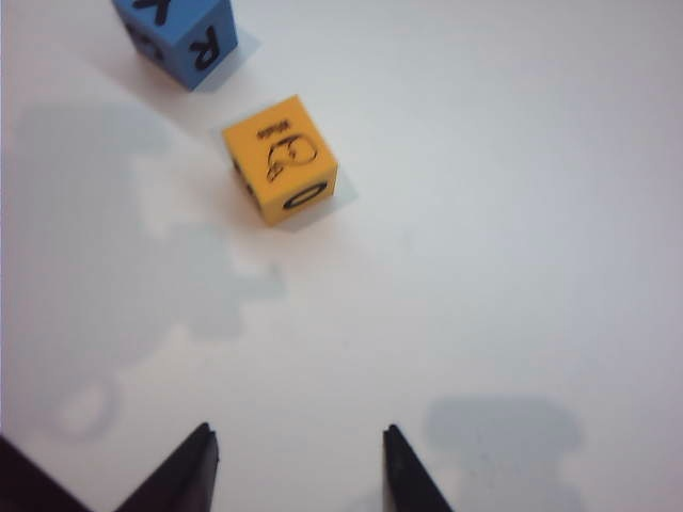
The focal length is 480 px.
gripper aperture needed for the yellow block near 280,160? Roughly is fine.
52 millimetres

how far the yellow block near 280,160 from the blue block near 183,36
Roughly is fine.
97 millimetres

